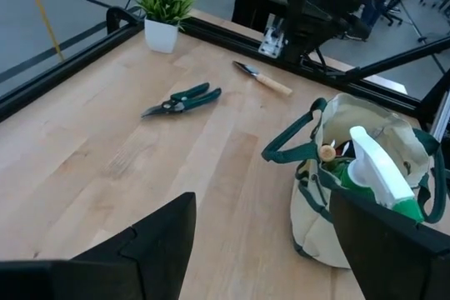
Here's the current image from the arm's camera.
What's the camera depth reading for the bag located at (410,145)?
30.4 cm

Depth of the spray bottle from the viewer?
21.0 cm

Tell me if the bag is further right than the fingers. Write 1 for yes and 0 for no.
1

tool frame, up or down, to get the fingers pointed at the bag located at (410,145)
down

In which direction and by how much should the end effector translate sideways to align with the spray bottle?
right: 9.6 cm

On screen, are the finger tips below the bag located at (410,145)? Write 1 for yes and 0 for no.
1

